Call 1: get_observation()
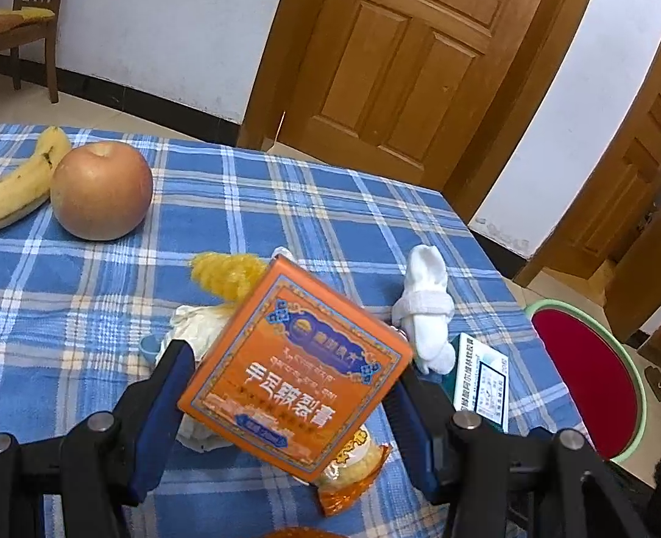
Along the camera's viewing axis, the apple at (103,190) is 19 centimetres out.
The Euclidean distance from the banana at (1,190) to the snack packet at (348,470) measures 27 centimetres.
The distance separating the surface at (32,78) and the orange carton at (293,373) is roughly 212 centimetres.
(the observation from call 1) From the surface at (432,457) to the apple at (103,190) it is 22 centimetres.
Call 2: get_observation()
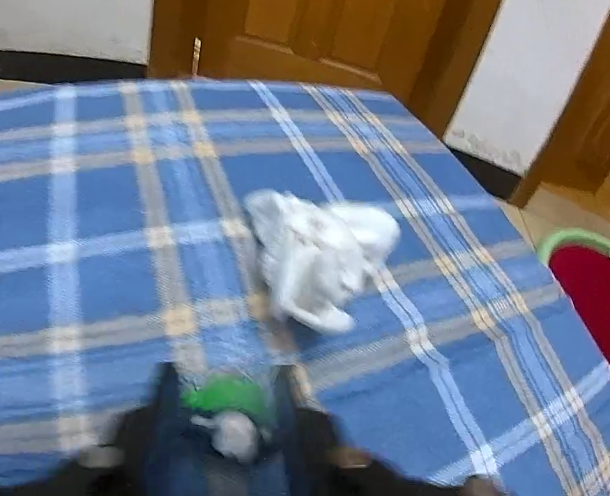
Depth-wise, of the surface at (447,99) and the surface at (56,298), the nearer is the surface at (56,298).
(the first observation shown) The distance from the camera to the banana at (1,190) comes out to 17 centimetres.
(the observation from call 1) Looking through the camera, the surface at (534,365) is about 31 centimetres away.
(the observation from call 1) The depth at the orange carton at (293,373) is 9 centimetres.
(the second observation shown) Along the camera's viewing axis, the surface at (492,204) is 31 centimetres out.
